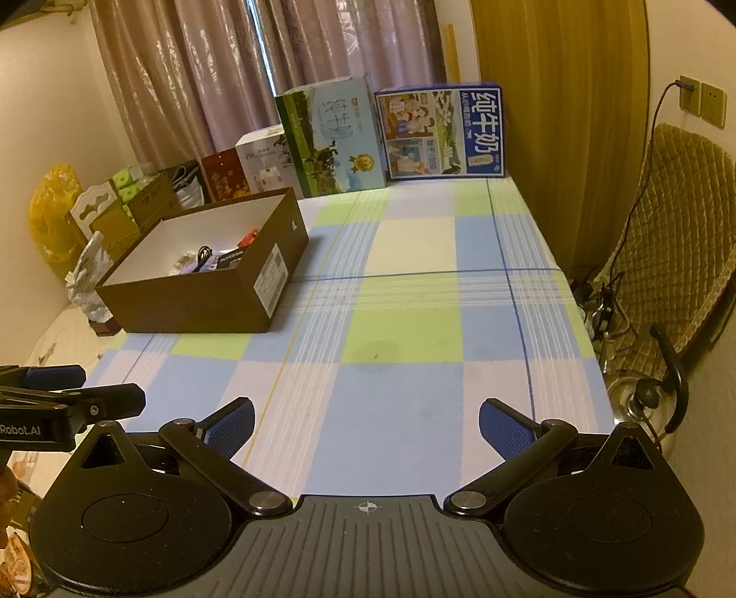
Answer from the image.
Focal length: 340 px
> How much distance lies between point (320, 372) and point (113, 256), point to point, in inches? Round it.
51 in.
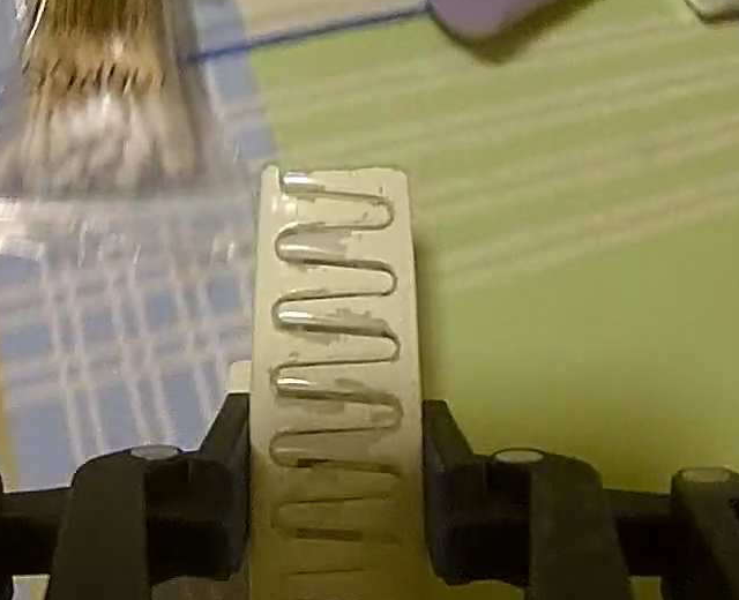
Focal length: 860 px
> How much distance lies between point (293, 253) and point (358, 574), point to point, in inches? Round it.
2 in.
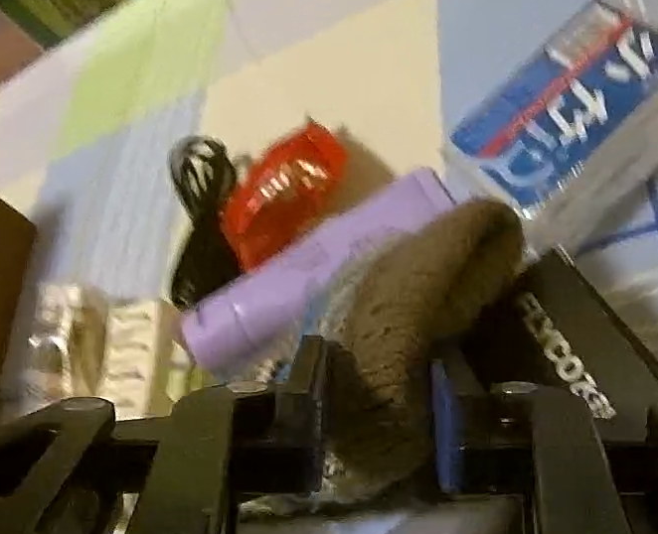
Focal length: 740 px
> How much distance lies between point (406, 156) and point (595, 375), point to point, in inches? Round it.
6 in.
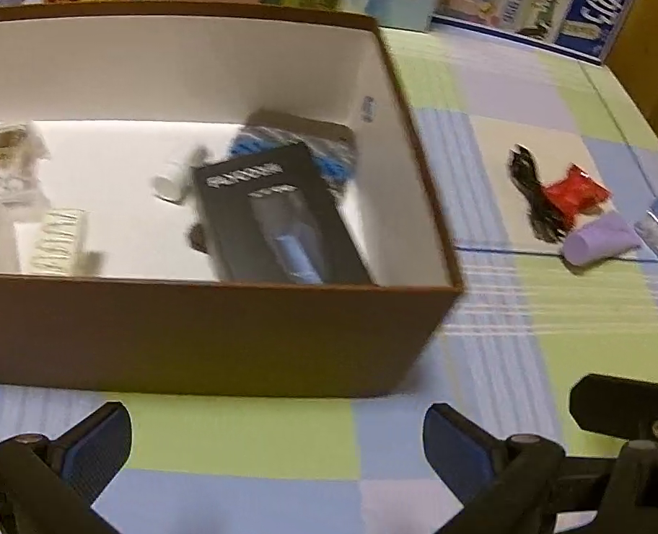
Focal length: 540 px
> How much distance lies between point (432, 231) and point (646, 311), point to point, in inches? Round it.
11 in.
